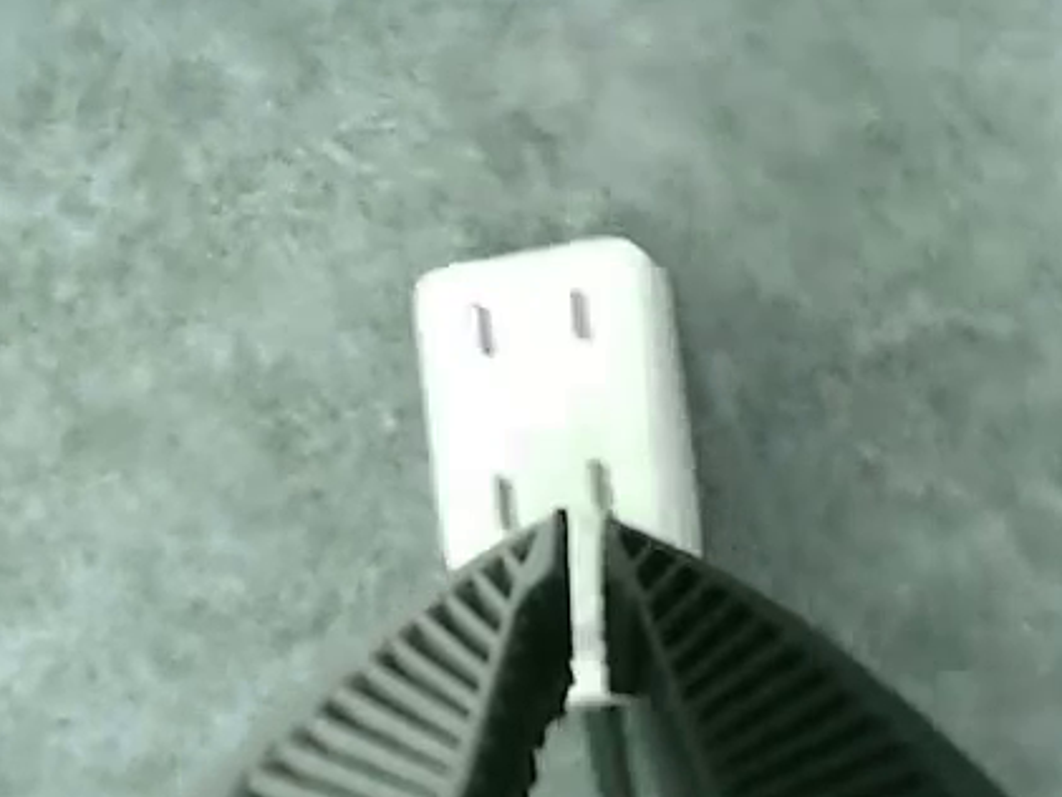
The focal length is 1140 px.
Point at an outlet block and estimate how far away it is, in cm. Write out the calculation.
Pixel: (546, 387)
Opposite edges: (537, 250), (589, 699)
Span in the image = sqrt((589 - 537)^2 + (699 - 250)^2) = 452 px
True span: about 5.3 cm
Depth = focal length * true span / span in the image = 1140 * 5.3 / 452 = 13.4 cm
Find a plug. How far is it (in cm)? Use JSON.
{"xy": [589, 639], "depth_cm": 13.0}
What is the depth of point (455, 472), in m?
0.133
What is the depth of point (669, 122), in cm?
16.7
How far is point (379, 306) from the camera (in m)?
0.162
